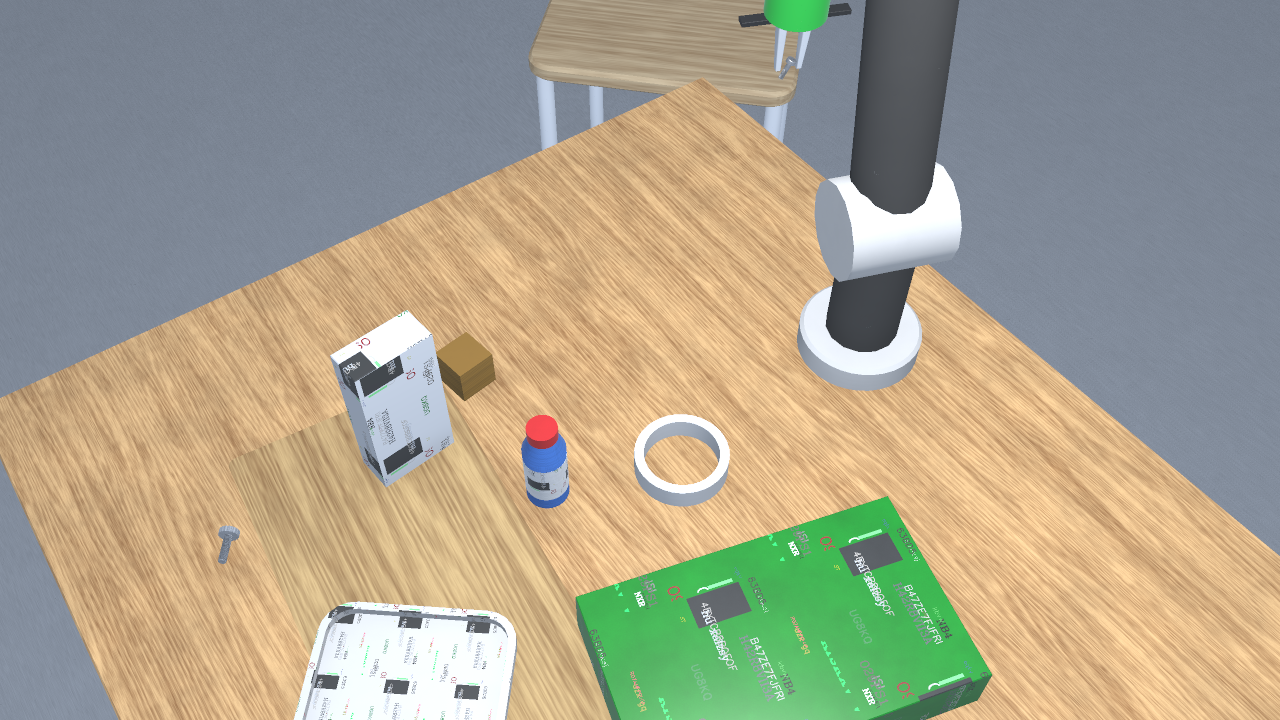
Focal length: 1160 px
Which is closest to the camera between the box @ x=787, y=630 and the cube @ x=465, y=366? The box.
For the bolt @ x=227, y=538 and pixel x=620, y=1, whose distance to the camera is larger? Pixel x=620, y=1.
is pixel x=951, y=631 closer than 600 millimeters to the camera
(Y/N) N.
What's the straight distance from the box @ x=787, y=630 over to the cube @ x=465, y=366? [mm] Around 428 millimeters.
